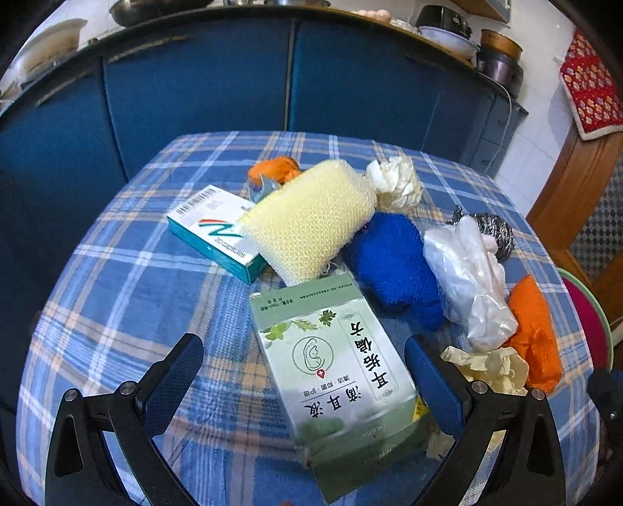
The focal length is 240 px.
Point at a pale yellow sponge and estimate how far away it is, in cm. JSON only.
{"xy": [299, 227], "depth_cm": 13.3}
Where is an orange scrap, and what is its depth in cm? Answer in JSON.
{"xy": [282, 169], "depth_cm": 20.4}
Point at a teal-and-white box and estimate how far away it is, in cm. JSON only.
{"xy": [204, 222], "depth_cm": 15.7}
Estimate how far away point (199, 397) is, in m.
0.102
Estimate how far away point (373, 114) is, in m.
0.523
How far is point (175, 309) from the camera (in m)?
0.133
